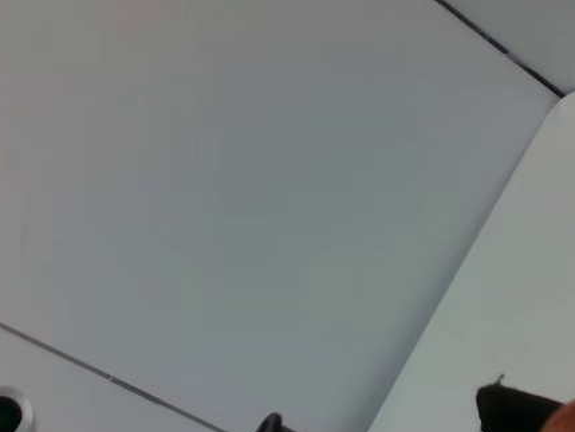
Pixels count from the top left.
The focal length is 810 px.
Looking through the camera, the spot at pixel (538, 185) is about 70cm away.
